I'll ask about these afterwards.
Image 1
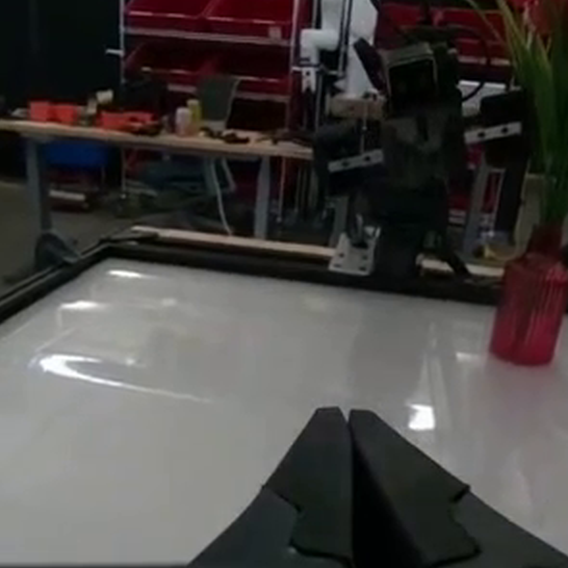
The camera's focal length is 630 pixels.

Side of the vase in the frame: right.
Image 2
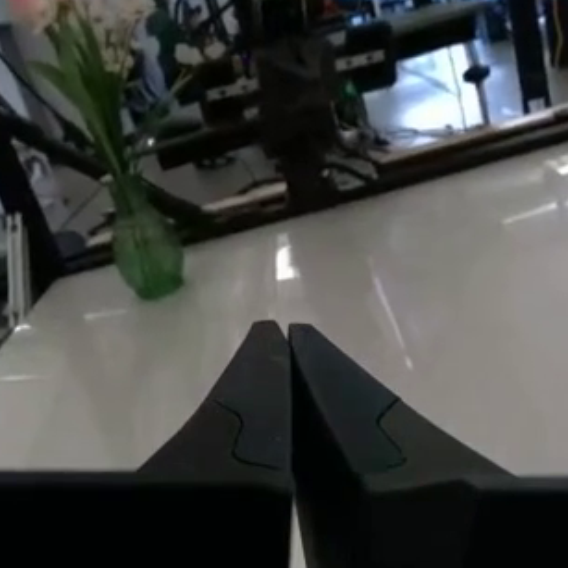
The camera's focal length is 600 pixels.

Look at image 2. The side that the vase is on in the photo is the left.
